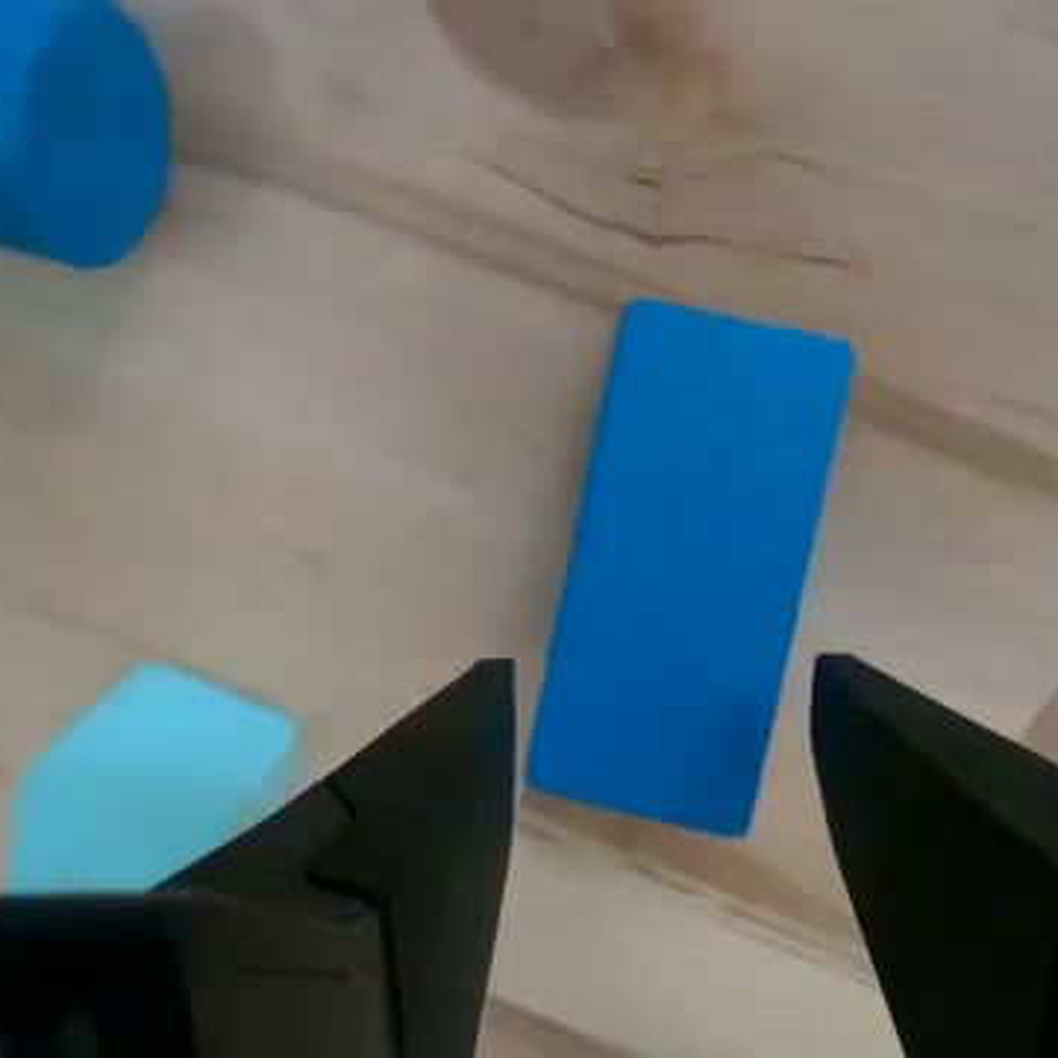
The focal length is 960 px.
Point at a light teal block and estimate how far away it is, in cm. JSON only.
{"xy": [166, 768], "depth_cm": 14.7}
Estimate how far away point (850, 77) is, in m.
0.108
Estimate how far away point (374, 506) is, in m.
0.140
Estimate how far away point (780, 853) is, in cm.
15.3
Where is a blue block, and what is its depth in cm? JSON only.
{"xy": [727, 386], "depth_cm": 11.7}
